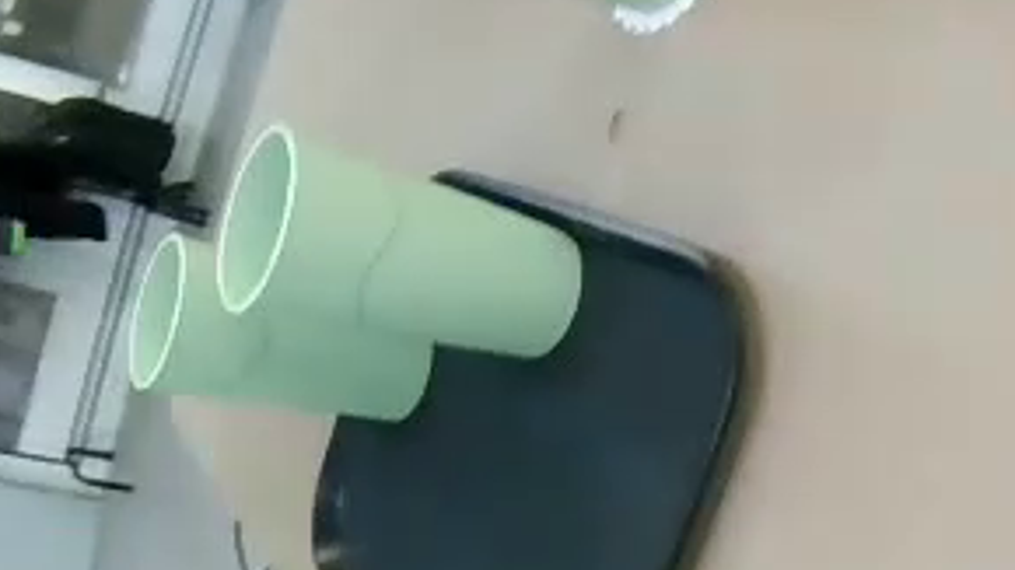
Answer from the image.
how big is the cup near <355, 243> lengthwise 17.2 cm
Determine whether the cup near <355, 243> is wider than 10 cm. No
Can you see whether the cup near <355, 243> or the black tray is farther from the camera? The black tray
